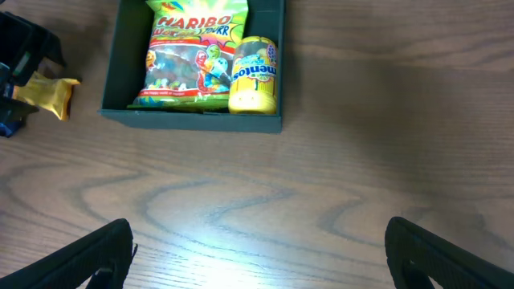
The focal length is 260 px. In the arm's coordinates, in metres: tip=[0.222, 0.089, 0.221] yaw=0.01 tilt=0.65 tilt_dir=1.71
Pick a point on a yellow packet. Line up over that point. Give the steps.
Yellow packet: pixel (45, 92)
Going straight down, the gripper lands at: (273, 211)
Gap right in the picture ≈ -0.305 m
Gap up in the picture ≈ 0.150 m
Picture right, in the arm's axes = (cos(yaw), sin(yaw)) = (cos(0.01), sin(0.01)) = (1.000, 0.010)
Picture up, in the arm's axes = (-sin(yaw), cos(yaw)) = (-0.010, 1.000)
Move = gap right × picture right + gap up × picture up = -0.305 × (1.000, 0.010) + 0.150 × (-0.010, 1.000) = (-0.306, 0.147) m
Target = tip + move = (0.222, 0.089) + (-0.306, 0.147) = (-0.084, 0.236) m
Distance to move = √((-0.306)² + 0.147²) = 0.339 m
Already lined up (within 0.02 m)? 0.339 ≥ 0.02, so no
